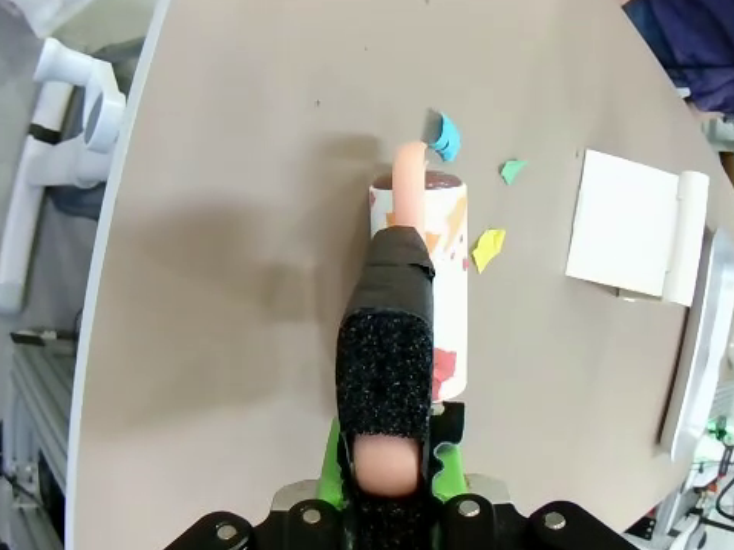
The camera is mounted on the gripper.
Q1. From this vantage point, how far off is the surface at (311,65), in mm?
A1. Around 230 millimeters.

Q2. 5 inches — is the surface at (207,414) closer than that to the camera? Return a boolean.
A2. false

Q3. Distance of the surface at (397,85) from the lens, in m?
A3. Estimated at 0.266 meters.

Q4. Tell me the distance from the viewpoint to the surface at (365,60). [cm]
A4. Depth: 25.0 centimeters.

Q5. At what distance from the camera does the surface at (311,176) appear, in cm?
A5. 23.9 centimeters or so.

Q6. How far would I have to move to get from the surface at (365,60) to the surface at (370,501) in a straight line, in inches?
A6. Estimated: 8.1 inches.

